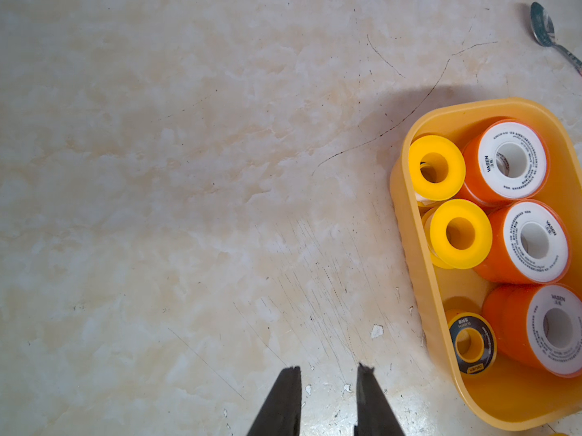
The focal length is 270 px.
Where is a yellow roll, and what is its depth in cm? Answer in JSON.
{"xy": [437, 163], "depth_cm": 25.3}
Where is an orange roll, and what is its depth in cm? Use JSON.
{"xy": [528, 258], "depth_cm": 23.0}
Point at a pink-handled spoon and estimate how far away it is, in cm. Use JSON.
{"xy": [542, 25], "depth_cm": 32.7}
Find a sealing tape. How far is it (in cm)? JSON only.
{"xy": [471, 334], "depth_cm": 25.1}
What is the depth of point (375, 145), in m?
0.29
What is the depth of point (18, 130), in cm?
25.1
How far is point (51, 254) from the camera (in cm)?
23.9
